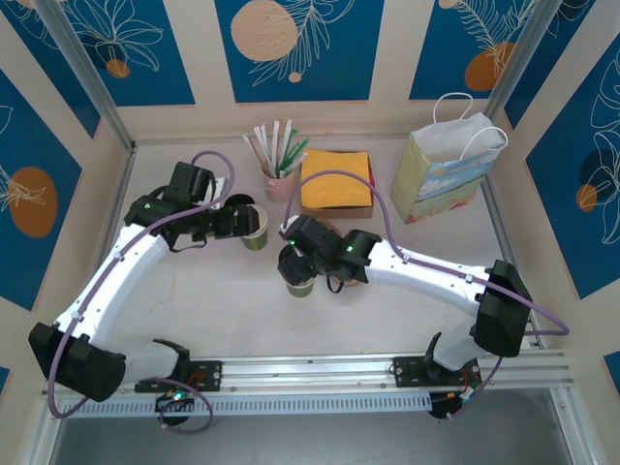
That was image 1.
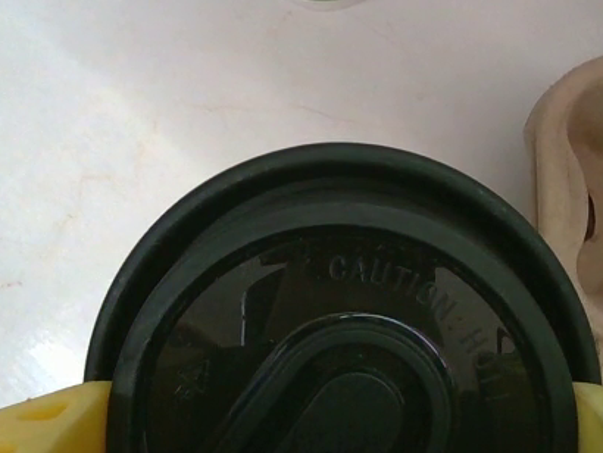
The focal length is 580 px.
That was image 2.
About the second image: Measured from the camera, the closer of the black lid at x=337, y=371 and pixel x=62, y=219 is the black lid at x=337, y=371.
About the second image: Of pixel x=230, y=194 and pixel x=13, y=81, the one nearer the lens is pixel x=230, y=194.
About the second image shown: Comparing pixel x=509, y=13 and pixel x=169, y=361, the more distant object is pixel x=509, y=13.
